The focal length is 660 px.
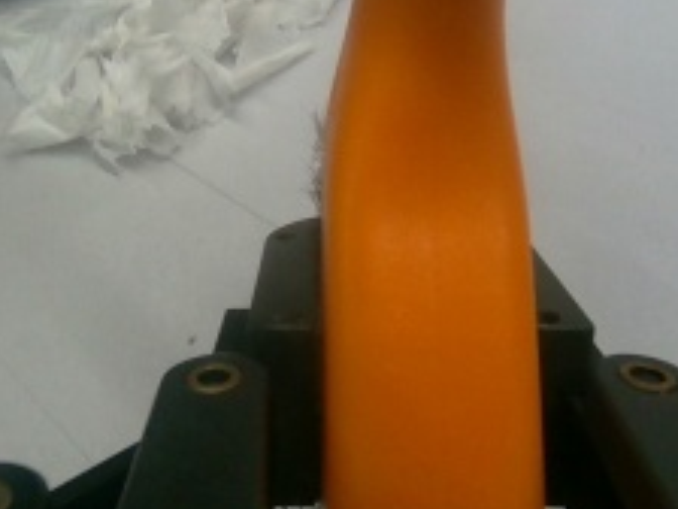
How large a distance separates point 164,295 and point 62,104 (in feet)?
0.337

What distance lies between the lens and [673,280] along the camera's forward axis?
0.194 metres

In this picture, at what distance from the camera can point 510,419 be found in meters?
0.068

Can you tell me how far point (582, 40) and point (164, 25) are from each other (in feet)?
0.560

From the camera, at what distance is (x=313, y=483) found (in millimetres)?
78

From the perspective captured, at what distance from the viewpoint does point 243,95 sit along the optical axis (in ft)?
0.891

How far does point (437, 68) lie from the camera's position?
7.9cm

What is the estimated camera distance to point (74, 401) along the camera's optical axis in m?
0.203

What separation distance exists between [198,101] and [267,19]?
0.051m

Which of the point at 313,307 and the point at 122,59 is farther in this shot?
the point at 122,59

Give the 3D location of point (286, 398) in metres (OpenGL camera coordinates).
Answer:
(-0.006, -0.017, -0.079)

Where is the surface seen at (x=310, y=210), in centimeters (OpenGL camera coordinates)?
(-1.0, 1.6, -23.3)

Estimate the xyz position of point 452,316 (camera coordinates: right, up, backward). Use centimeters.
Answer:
(1.2, -0.7, -7.1)

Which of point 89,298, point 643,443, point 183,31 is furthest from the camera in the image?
point 183,31

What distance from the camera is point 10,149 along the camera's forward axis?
0.903 feet

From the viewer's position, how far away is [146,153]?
0.261 meters

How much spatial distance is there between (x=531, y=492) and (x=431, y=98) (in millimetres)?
45

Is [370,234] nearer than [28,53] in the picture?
Yes

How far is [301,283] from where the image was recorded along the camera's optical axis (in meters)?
0.089

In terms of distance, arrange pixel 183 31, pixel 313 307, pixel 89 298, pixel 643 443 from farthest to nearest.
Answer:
1. pixel 183 31
2. pixel 89 298
3. pixel 313 307
4. pixel 643 443

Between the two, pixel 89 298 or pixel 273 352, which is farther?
pixel 89 298
